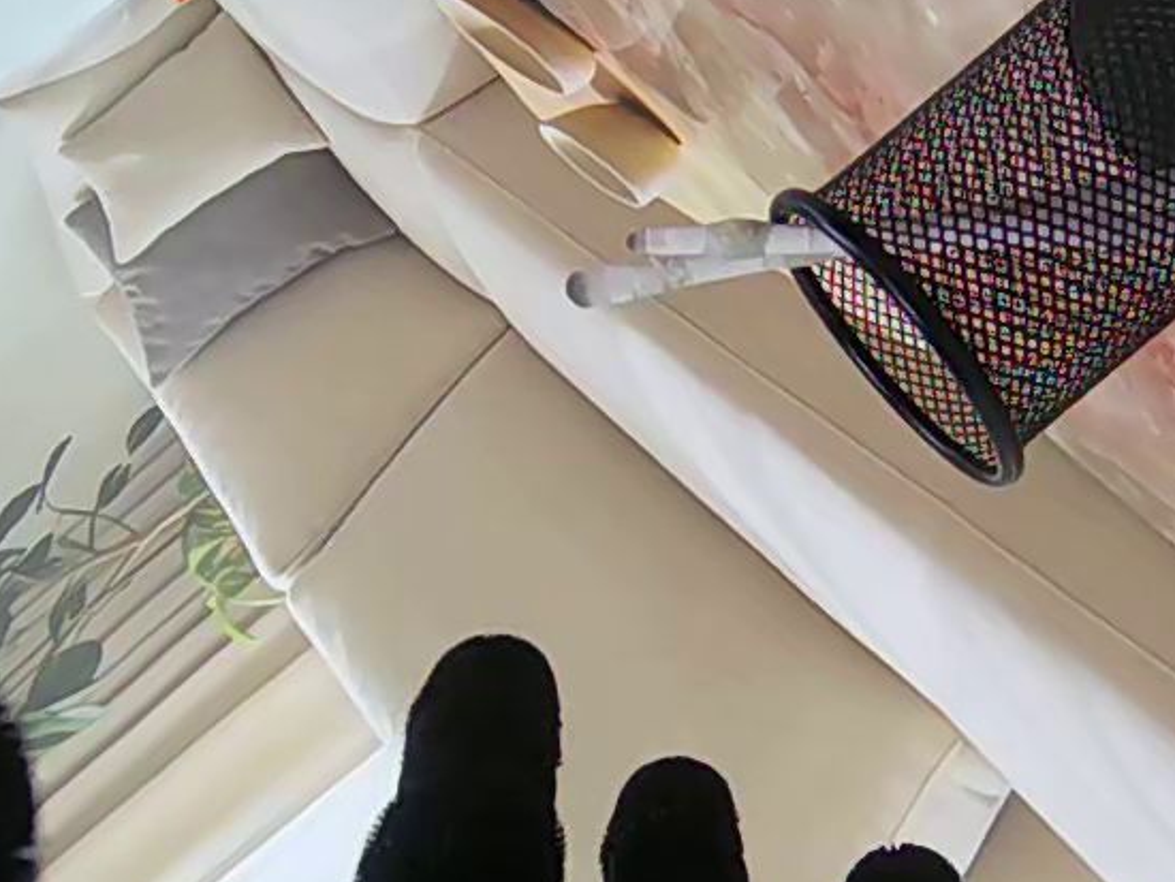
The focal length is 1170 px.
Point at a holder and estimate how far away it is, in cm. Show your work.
Location: (1060, 197)
Edge pixels: (959, 74), (1174, 317)
Size in the image = √((1174 - 959)² + (317 - 74)²) = 324 px
True size ≈ 7.8 cm
Depth = focal length · true size / size in the image = 1170 · 7.8 / 324 = 28.2 cm
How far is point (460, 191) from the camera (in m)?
0.817
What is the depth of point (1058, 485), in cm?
57.4
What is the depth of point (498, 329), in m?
0.754
